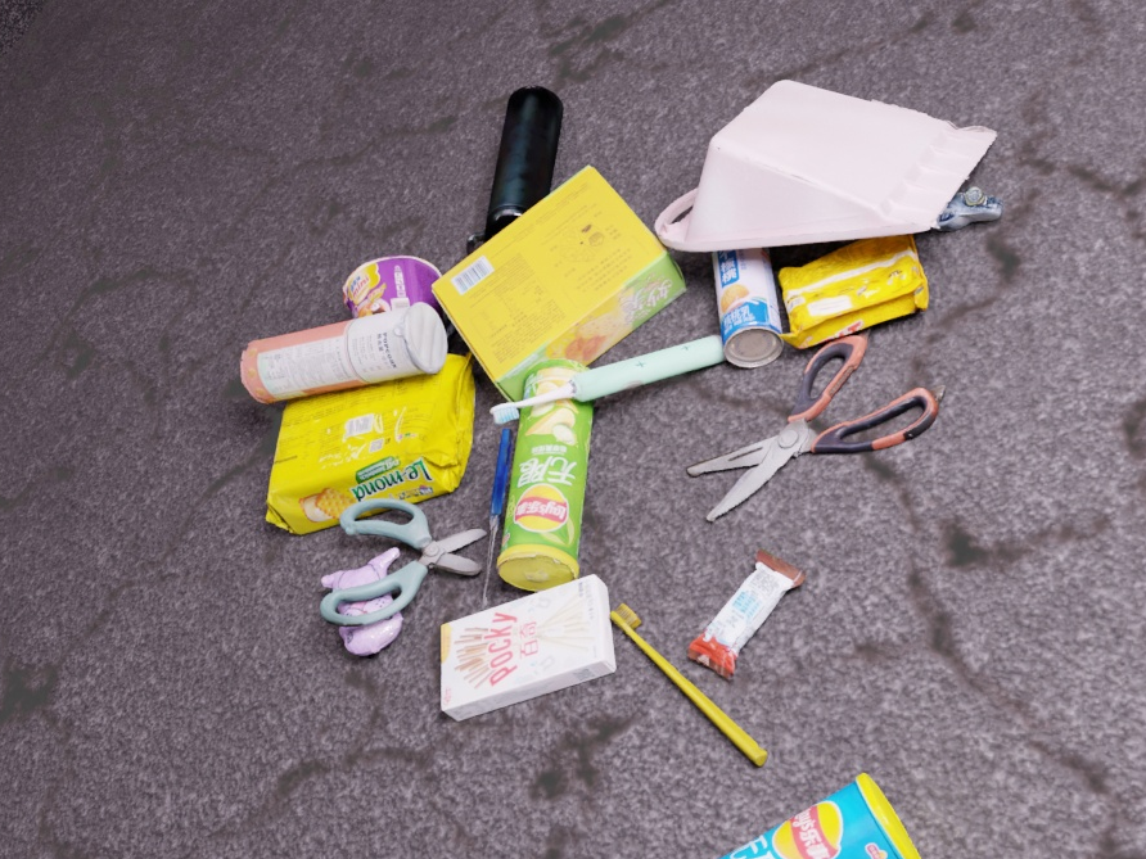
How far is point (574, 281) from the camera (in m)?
1.146
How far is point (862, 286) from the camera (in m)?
1.003
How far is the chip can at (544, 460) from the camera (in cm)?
107.1
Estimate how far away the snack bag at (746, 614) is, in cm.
91.8
